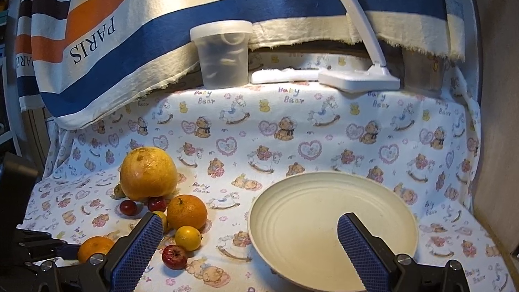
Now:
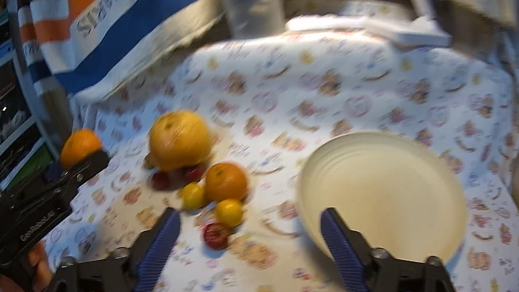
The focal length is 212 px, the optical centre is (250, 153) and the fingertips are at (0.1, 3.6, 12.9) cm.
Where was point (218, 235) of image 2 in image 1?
[177, 254]
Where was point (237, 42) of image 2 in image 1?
[206, 90]
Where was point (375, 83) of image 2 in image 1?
[326, 128]
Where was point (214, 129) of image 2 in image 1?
[180, 168]
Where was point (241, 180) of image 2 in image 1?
[201, 210]
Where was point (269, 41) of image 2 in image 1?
[234, 90]
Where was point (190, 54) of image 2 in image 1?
[164, 98]
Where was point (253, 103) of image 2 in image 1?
[216, 147]
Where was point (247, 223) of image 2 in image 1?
[204, 249]
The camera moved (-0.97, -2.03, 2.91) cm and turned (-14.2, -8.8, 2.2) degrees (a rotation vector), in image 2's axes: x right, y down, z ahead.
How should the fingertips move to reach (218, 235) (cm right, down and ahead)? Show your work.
Same point in image 1: (177, 254)
Lens distortion: too large to triangulate
Depth by eye: about 17.9 cm
Right of the camera: about -2.9 cm
Down from the camera: about 7.4 cm
Offset = (right, down, depth) - fingertips = (-2.9, 7.4, 17.9) - (0.1, 3.6, 12.9) = (-3.0, 3.8, 5.0) cm
Between the fingers? no
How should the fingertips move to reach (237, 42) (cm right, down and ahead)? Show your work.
Same point in image 1: (206, 90)
Lens distortion: too large to triangulate
Depth by eye: about 26.2 cm
Right of the camera: about -1.8 cm
Down from the camera: about -15.2 cm
Offset = (right, down, depth) - fingertips = (-1.8, -15.2, 26.2) - (0.1, 3.6, 12.9) = (-1.9, -18.8, 13.3) cm
Between the fingers? no
